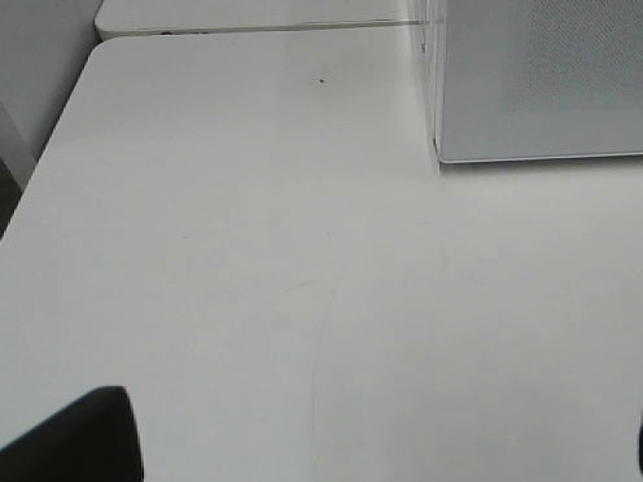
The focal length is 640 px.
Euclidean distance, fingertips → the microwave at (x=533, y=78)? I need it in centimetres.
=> 40.5 cm
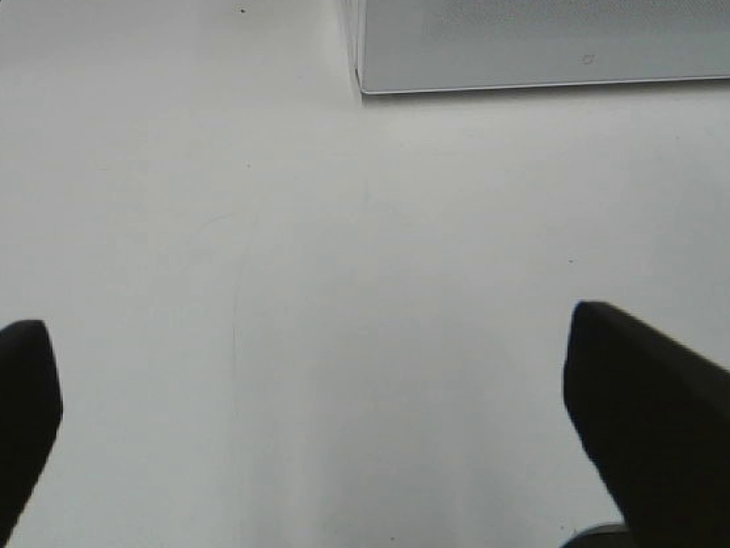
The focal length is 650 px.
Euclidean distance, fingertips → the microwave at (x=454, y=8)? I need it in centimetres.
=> 40.3 cm
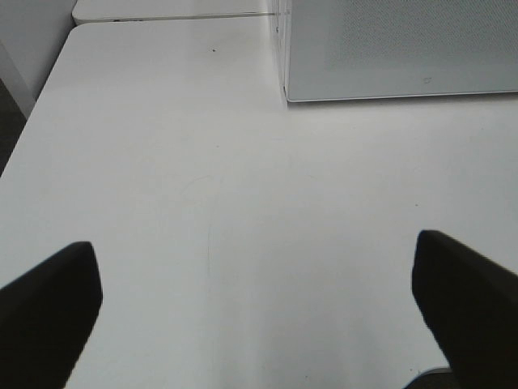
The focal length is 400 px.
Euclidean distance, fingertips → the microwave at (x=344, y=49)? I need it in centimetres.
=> 40.3 cm
